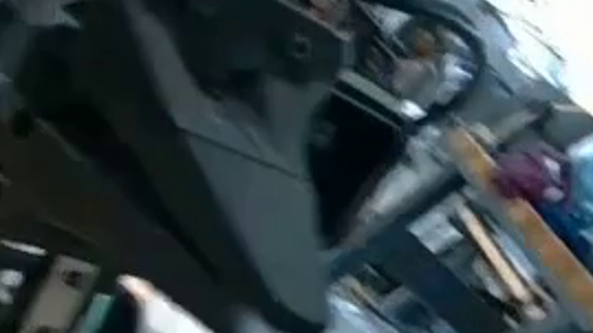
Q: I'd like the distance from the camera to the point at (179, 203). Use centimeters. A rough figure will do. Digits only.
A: 11
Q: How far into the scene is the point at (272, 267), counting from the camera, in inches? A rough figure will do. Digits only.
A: 4
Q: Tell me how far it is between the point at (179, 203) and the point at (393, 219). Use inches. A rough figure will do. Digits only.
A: 74
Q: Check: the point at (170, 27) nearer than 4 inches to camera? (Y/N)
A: N.
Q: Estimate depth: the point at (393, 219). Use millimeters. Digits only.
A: 1965
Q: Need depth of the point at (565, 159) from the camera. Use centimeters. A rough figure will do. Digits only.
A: 172
